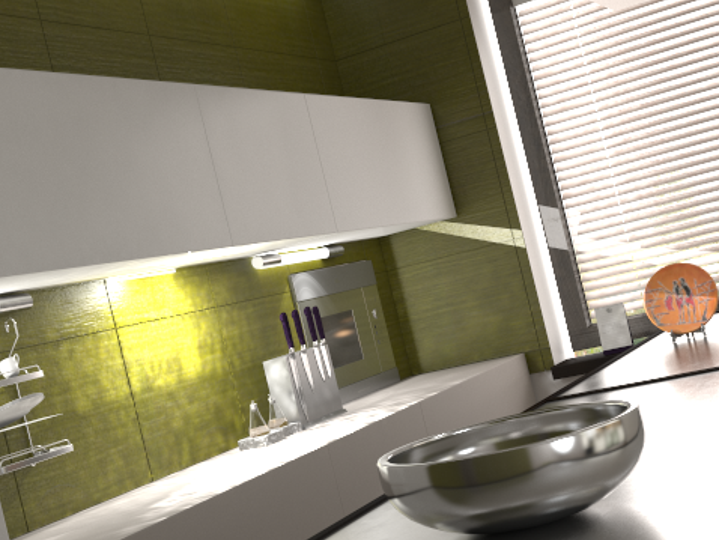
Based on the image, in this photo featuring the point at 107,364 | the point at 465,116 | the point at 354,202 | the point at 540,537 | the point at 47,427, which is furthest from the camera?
the point at 465,116

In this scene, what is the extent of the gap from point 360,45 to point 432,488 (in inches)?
150

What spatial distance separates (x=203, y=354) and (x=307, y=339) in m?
0.64

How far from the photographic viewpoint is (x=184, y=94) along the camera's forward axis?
338cm

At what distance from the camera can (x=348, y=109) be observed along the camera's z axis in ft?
14.1

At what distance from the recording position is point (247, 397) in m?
3.98

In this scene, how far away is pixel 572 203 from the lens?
503cm

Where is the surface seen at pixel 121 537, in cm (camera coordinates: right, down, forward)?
(-46, 52, 254)

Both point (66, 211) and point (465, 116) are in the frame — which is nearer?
point (66, 211)

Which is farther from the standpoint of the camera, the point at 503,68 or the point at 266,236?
the point at 503,68

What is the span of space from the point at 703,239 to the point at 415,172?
42.0 inches

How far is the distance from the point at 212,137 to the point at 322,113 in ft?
2.35

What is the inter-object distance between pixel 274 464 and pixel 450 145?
6.86 ft

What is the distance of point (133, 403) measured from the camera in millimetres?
3450

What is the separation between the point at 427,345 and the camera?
200 inches

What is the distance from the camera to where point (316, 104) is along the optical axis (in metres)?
4.09

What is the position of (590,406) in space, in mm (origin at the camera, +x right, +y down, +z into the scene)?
(284, 169, 1651)

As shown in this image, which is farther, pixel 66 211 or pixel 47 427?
pixel 47 427

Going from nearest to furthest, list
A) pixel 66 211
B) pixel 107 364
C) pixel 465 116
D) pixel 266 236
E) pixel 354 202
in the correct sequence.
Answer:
pixel 66 211, pixel 107 364, pixel 266 236, pixel 354 202, pixel 465 116

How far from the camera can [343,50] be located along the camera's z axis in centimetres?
513

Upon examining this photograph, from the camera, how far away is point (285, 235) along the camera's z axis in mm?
3706

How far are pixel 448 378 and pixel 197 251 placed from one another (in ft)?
4.97

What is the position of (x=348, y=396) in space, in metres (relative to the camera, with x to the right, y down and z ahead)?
(-0.04, 0.43, 4.56)
